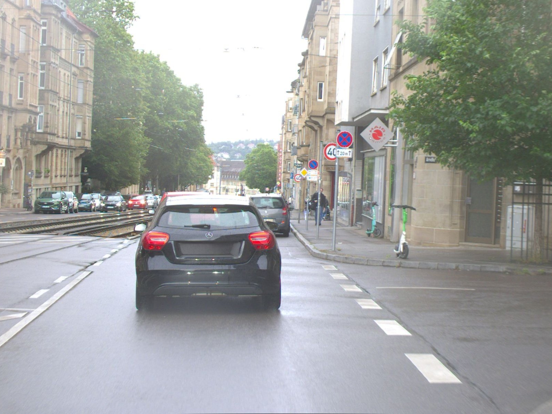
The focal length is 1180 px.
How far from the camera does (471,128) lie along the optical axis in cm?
2402

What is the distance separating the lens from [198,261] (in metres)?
13.6

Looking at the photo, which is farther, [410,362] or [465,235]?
[465,235]

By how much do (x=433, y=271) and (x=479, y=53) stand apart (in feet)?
13.7

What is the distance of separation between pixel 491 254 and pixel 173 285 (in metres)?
15.1

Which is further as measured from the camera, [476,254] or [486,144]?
[476,254]

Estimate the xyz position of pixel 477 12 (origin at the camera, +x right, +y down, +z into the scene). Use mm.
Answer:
(4219, -4027, 24684)

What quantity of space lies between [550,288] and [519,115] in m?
4.78

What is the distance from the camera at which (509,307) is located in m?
14.8

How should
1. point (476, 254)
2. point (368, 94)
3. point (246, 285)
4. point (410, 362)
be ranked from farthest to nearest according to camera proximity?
point (368, 94), point (476, 254), point (246, 285), point (410, 362)

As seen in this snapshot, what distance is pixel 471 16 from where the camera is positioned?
23745mm

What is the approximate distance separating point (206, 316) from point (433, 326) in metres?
2.65

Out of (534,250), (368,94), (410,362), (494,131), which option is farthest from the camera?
(368,94)

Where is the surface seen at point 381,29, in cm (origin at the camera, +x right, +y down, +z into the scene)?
(427, -716, 4801)

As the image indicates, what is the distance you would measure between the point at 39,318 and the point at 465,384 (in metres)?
6.04

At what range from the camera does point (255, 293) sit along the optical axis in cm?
1358

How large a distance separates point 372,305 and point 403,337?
332 cm

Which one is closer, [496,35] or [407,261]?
[496,35]

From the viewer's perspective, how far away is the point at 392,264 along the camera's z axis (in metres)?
24.8

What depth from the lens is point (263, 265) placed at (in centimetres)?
1362

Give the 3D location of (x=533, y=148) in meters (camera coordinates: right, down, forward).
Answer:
(5.25, -1.19, 24.10)

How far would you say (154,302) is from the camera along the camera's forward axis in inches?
538

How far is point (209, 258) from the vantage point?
44.7 feet
